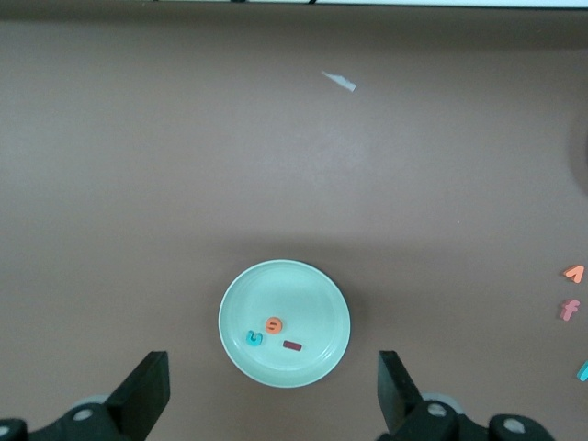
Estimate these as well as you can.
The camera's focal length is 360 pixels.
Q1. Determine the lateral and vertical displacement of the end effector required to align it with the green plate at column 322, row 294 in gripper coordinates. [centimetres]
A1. The gripper should go 4.8 cm to the right and 7.6 cm down.

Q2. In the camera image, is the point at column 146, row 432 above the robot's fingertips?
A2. No.

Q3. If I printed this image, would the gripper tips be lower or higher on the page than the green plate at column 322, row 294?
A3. In the image, the gripper tips appear lower than the green plate at column 322, row 294.

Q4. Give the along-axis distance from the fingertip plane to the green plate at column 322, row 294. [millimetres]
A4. Estimated 368 mm.

